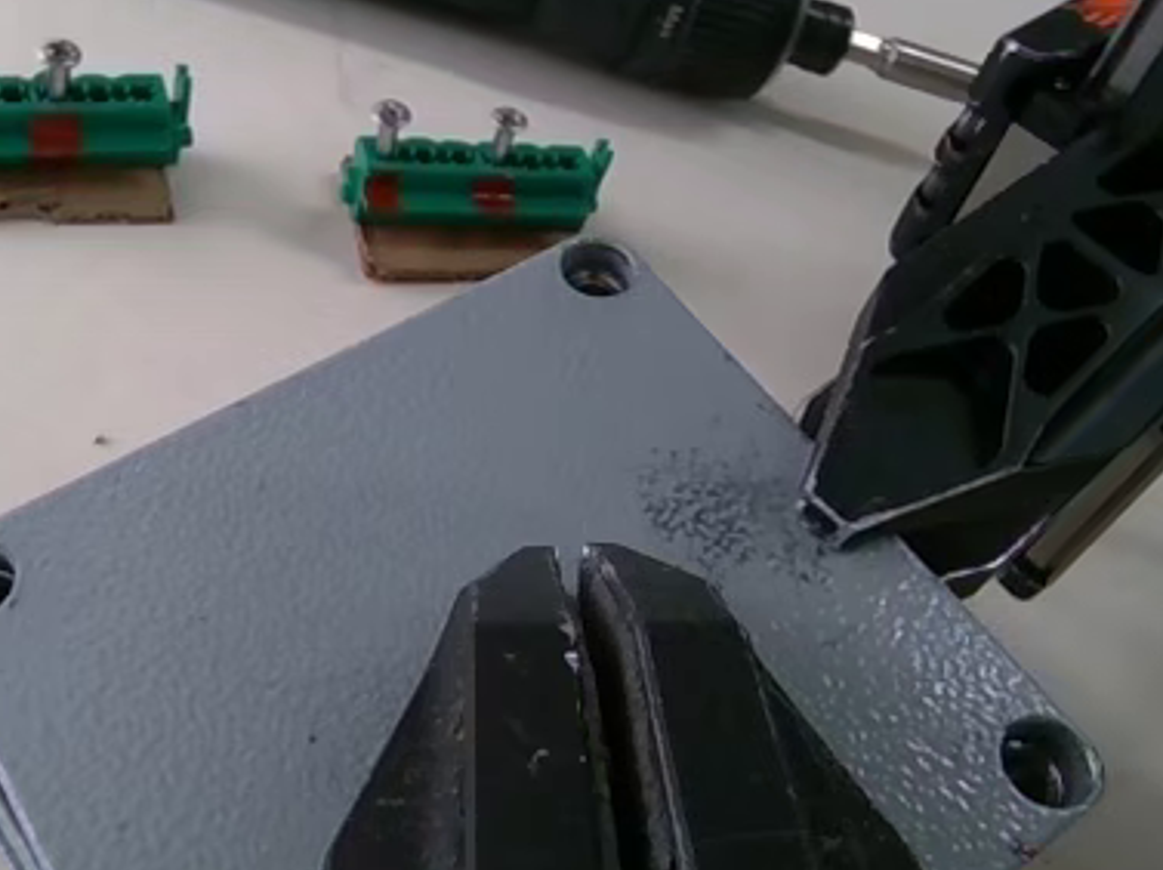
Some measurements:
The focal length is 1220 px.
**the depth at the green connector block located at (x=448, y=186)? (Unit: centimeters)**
21.6

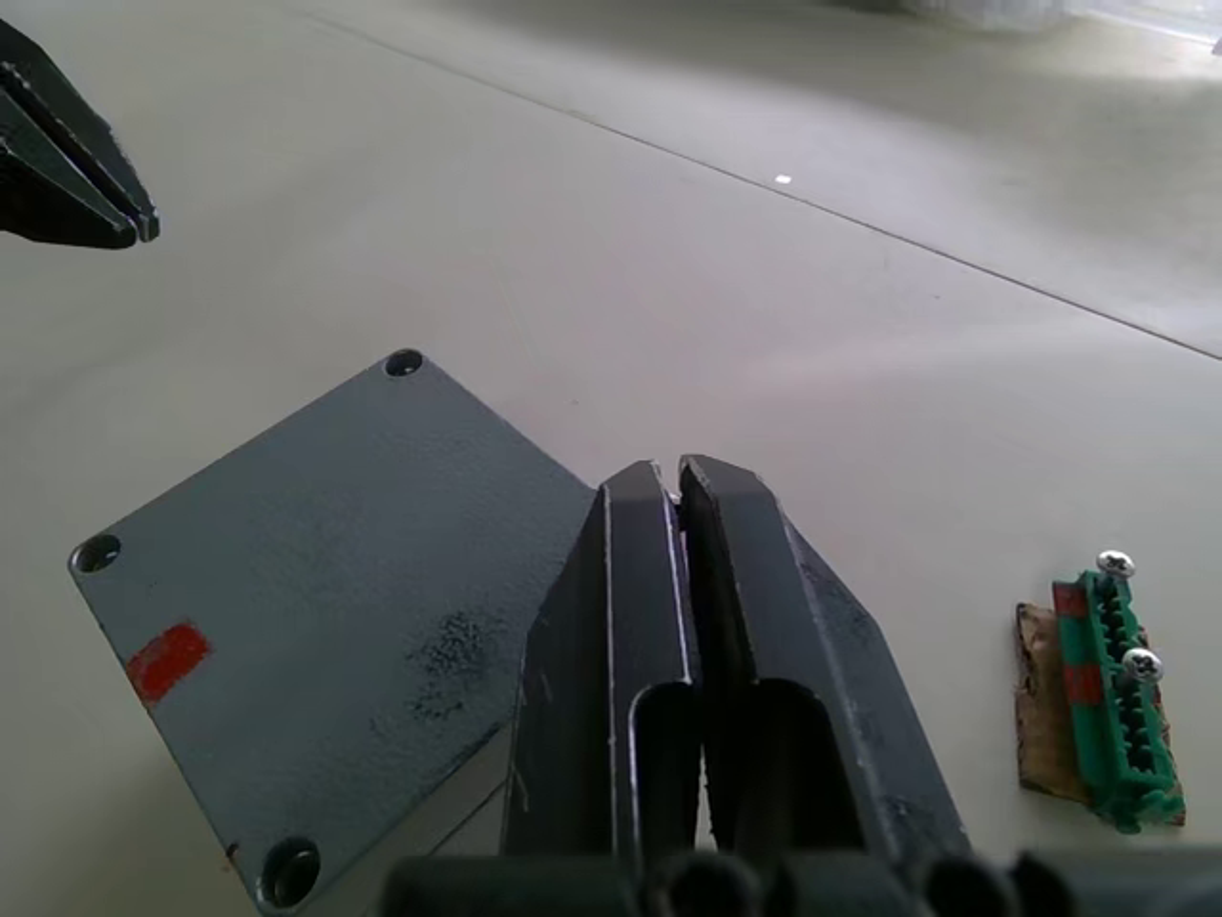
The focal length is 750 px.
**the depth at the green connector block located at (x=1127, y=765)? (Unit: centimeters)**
12.8

